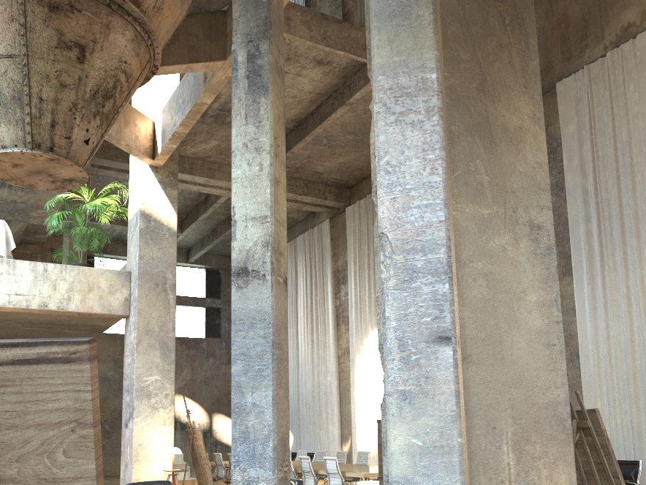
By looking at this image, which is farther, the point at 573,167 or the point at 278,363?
the point at 573,167

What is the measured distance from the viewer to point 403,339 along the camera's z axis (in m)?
2.83

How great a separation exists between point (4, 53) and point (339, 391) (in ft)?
55.6

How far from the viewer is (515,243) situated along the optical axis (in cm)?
424

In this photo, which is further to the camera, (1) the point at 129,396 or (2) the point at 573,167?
(2) the point at 573,167

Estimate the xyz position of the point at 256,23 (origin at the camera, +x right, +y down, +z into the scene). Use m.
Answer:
(-0.50, -1.64, 5.11)

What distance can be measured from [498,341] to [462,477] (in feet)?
4.83

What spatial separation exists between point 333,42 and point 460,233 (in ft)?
32.4

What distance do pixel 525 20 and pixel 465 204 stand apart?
65.8 inches

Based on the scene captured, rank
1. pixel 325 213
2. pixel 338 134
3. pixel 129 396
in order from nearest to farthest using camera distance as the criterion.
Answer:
pixel 129 396 → pixel 338 134 → pixel 325 213

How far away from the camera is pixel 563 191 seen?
1379 centimetres

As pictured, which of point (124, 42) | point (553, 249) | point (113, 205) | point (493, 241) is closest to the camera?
point (493, 241)

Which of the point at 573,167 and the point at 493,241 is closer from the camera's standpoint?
the point at 493,241

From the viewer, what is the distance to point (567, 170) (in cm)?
1358

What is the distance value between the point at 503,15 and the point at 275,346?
2.84 metres

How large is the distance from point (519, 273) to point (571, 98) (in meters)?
10.8

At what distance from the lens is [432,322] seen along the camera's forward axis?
111 inches

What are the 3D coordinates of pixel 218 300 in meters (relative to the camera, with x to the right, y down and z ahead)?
(-4.61, 2.57, 28.44)

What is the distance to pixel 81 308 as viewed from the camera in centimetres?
973

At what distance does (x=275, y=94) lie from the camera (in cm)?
500

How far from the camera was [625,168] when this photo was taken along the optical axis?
12321 millimetres

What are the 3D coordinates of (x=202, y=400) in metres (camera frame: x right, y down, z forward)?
(-5.14, 6.69, 26.80)

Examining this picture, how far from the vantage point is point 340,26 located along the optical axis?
524 inches
